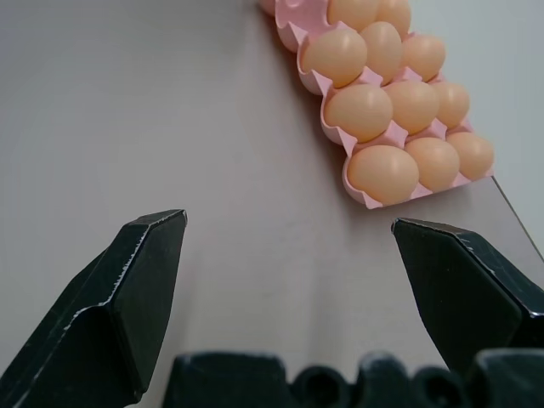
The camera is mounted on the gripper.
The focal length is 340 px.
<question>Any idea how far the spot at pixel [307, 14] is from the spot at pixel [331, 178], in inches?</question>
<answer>approx 6 in</answer>
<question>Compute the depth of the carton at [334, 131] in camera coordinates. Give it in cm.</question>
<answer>Somewhere near 23 cm.</answer>
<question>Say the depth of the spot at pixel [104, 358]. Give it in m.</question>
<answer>Estimated at 0.06 m.</answer>
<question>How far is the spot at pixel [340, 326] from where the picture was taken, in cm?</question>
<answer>It's 19 cm away.</answer>
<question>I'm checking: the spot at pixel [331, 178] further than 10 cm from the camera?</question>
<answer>Yes.</answer>
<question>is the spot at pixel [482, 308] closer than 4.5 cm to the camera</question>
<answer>No.</answer>
